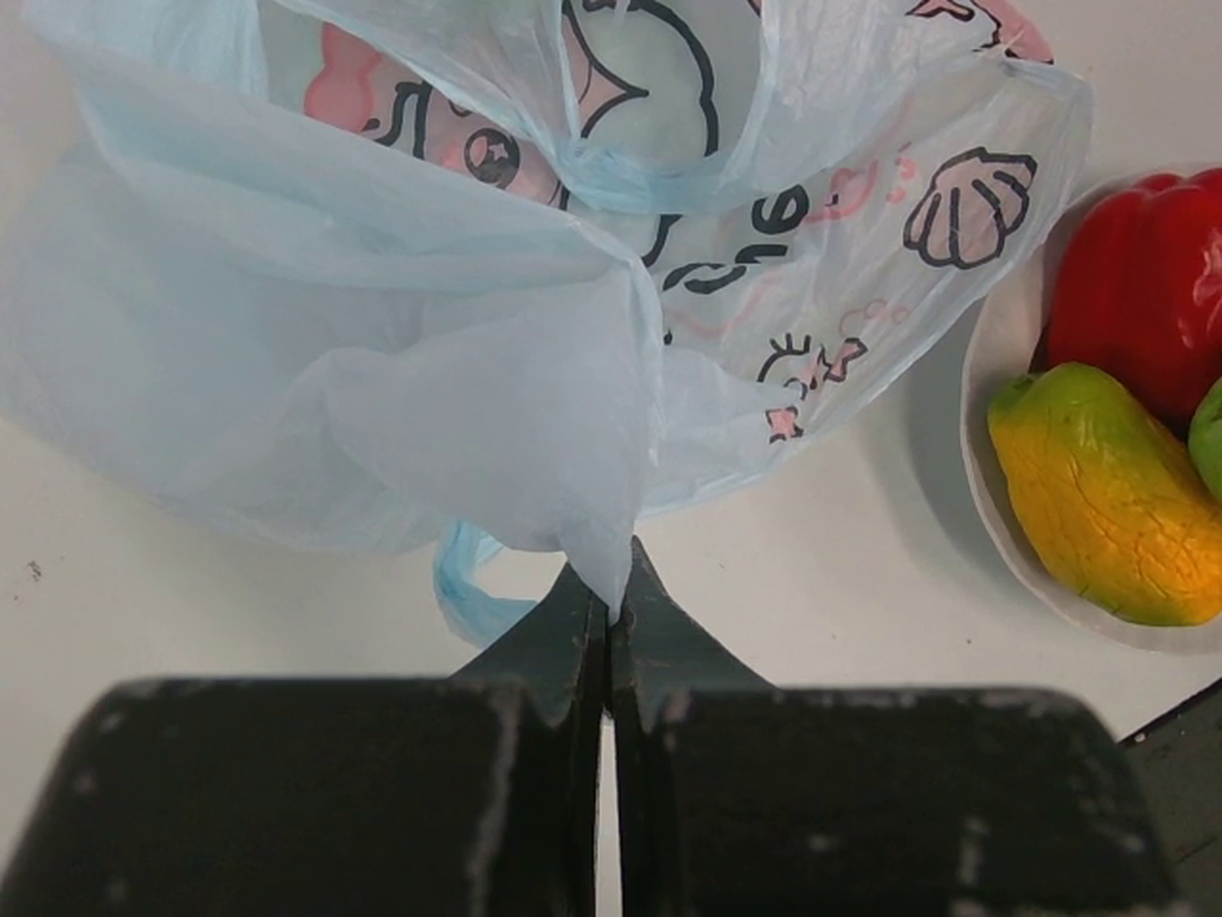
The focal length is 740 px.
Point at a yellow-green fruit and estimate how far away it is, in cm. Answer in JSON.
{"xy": [1117, 514], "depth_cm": 25.5}
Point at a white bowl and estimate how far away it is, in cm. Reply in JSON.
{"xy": [1012, 323], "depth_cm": 30.6}
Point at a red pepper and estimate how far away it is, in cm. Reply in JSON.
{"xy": [1138, 285], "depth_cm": 27.0}
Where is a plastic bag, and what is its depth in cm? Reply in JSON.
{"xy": [711, 304], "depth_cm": 29.3}
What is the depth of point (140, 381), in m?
0.298
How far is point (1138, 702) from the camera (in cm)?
35.0
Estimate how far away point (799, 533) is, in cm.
33.6
